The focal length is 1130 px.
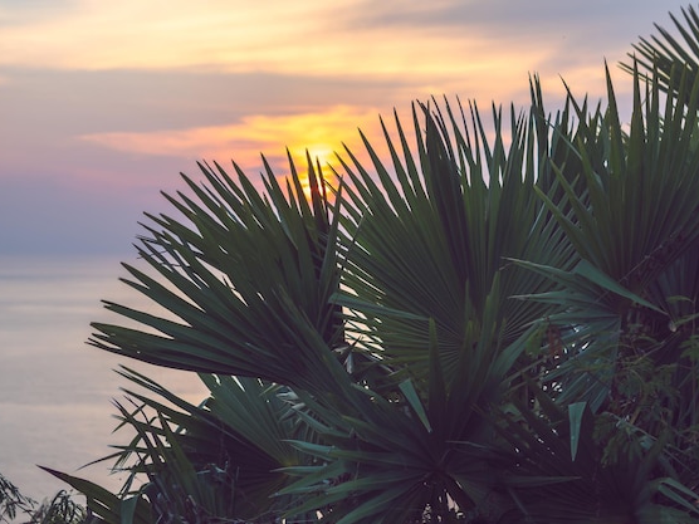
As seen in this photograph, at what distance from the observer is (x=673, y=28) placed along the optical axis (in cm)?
622

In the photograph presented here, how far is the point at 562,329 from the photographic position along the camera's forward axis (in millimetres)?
3819

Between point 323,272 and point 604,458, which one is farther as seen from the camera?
point 323,272

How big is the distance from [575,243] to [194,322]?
1227 millimetres

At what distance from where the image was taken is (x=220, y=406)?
4.26 metres

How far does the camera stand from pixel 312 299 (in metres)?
3.79

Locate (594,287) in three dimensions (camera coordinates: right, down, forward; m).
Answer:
(0.69, 0.07, 3.21)

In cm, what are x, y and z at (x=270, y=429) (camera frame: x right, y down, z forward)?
(-29, 63, 423)

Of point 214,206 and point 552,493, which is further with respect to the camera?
point 214,206

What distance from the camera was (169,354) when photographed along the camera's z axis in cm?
358

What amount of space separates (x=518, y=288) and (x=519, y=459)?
71cm

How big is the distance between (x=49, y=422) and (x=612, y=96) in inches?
2561

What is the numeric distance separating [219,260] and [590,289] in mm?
1187

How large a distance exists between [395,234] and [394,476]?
0.89 metres

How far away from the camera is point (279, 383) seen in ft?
12.1

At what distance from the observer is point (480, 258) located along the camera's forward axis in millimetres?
3648

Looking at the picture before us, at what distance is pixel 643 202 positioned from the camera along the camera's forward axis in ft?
10.3

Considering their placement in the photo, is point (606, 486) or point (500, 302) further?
point (500, 302)

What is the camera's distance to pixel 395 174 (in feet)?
12.3

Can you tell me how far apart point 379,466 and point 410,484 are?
100 millimetres

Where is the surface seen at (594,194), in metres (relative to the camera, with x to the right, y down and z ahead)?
(0.67, -0.19, 3.10)
